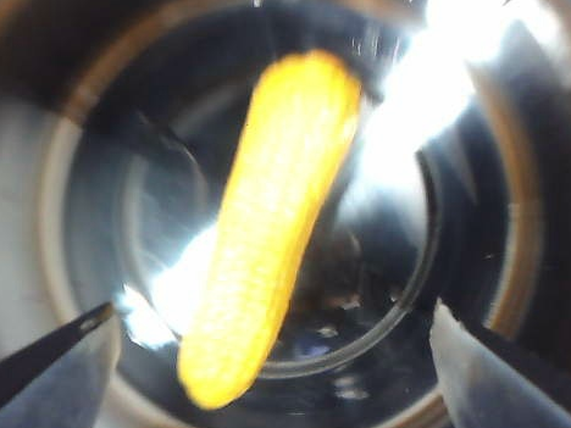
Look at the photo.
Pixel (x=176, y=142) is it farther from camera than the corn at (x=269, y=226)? yes
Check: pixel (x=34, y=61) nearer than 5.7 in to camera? no
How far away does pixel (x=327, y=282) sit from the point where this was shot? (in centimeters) 24.4 cm
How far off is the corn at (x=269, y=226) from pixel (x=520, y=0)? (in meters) 0.104 m
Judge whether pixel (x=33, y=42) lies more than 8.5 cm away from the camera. yes
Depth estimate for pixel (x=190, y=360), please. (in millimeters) 189 mm
